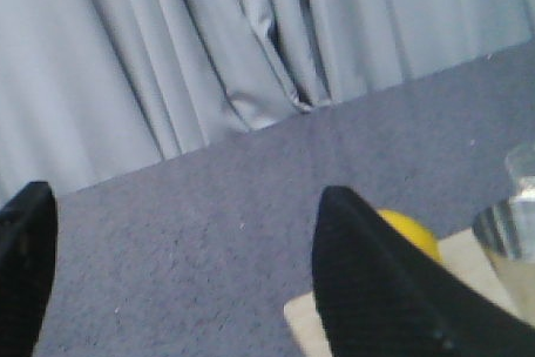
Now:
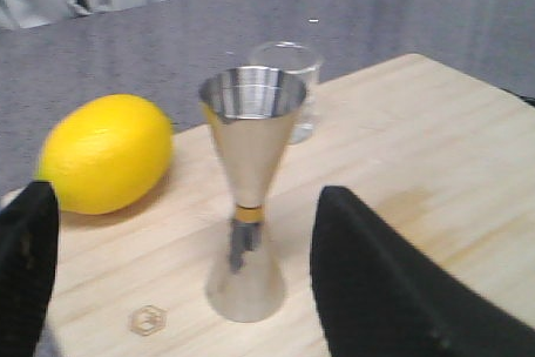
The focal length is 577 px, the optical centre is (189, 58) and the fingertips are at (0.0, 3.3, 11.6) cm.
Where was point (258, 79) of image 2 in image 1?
[533, 211]
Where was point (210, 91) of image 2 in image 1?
[482, 225]
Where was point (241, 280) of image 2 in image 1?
out of view
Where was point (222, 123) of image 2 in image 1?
[501, 257]
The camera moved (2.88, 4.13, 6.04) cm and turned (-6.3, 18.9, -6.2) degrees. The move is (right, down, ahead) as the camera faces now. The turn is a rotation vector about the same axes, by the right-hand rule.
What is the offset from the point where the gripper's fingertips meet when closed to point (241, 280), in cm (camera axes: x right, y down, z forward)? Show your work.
Same point in image 1: out of view, so can't triangulate
Depth ≈ 28.5 cm
Right of the camera ≈ 2.5 cm
Down from the camera ≈ 10.8 cm
Offset = (right, down, depth) − fingertips = (2.5, 10.8, 28.5) − (0.0, 3.3, 11.6) = (2.5, 7.5, 16.9) cm
Between the fingers? no
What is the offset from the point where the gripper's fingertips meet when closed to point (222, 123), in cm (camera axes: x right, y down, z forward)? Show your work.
Same point in image 1: (501, 257)
Lens distortion: small
Without the rotation = (501, 257) rotated by (6.3, -18.9, 6.2) degrees = (264, 190)
Shift in y = 190 − 123 = 67 px
Pixels from centre = 190 − 58 = 132 px
Depth = (focal length × move down − pixels from centre × move ahead) / shift = (577 × 4.13 − 132 × 6.04) / 67 = (2383.01 − 797.28) / 67 = 1585.73 / 67 = 23.7 cm
Right of the camera = (x − centre x) × depth / focal length = (222 − 189) × 23.7 / 577 = 1.4 cm
Down from the camera = (y − centre y) × depth / focal length = (123 − 58) × 23.7 / 577 = 2.7 cm
Offset = (right, down, depth) − fingertips = (1.4, 2.7, 23.7) − (0.0, 3.3, 11.6) = (1.4, -0.6, 12.1) cm
Between the fingers? no
